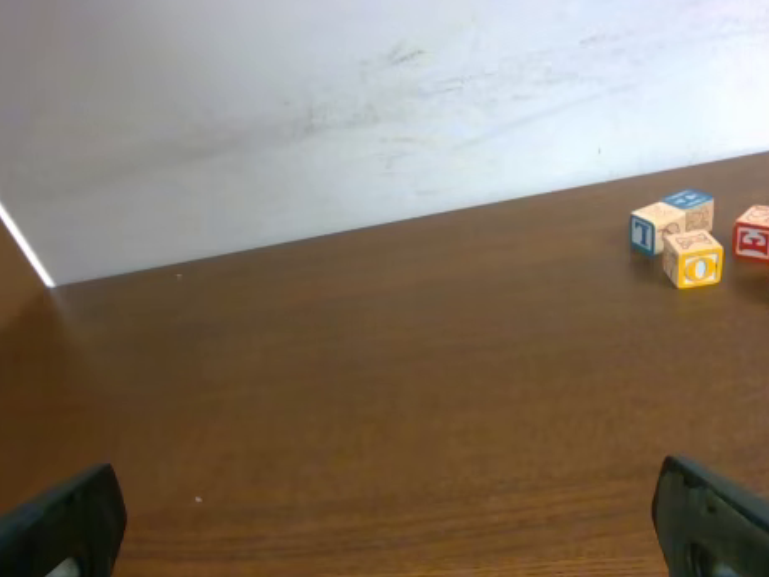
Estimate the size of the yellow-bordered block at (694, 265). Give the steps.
True size ≈ 4.0 cm
Edges: (690, 231), (697, 286)
Apparent size = √((697 - 690)² + (286 - 231)²) = 55 px
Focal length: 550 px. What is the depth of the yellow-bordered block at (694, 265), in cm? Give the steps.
Depth = focal length · true size / apparent size = 550 · 4.0 / 55 = 40.0 cm
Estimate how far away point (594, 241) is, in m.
0.483
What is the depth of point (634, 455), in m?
0.284
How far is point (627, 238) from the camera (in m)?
0.476
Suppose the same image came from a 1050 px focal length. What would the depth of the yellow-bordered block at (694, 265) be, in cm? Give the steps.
Depth = focal length · true size / apparent size = 1050 · 4.0 / 55 = 76.4 cm
